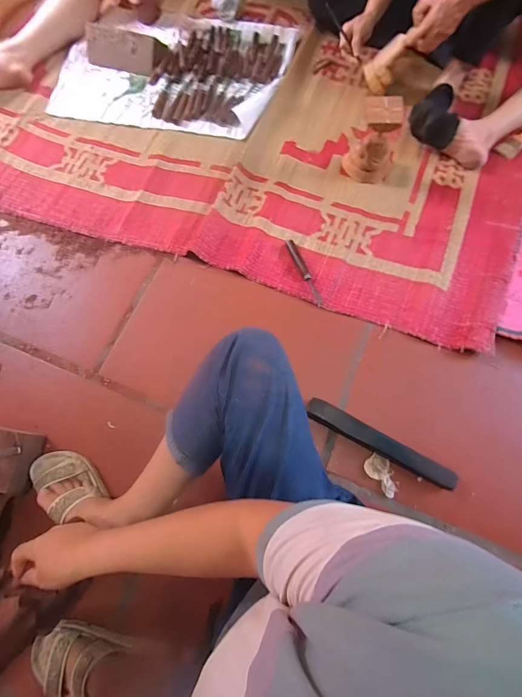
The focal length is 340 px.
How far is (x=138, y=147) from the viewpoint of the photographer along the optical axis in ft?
3.010

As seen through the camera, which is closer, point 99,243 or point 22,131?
point 99,243

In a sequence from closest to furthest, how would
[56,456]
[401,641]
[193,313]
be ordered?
1. [401,641]
2. [56,456]
3. [193,313]

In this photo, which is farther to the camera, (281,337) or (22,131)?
(22,131)

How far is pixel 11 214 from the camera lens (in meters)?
0.861

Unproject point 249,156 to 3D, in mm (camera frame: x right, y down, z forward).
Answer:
(-29, -497, 889)

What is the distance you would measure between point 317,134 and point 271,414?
2.723 ft

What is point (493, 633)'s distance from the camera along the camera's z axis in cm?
13.8

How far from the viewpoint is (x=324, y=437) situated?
68.9 cm

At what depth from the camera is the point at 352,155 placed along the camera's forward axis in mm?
861

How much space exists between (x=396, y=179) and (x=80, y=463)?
3.204 ft

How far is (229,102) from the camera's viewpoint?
3.140ft

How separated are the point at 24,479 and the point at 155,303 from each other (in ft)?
1.375

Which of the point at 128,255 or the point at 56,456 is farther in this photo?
the point at 128,255

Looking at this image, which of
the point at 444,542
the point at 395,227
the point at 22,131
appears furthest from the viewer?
the point at 22,131

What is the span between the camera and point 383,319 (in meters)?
0.766

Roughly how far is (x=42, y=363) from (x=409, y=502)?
2.626 ft

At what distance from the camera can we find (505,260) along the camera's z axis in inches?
31.19

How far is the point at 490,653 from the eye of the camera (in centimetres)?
13.6

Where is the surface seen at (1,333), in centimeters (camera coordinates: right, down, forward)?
(-58.0, -3.5, 76.7)

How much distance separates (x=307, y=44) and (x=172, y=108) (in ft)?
1.532

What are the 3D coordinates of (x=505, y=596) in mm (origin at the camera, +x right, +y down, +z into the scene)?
(104, 105, 145)

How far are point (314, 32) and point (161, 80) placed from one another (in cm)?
49.7
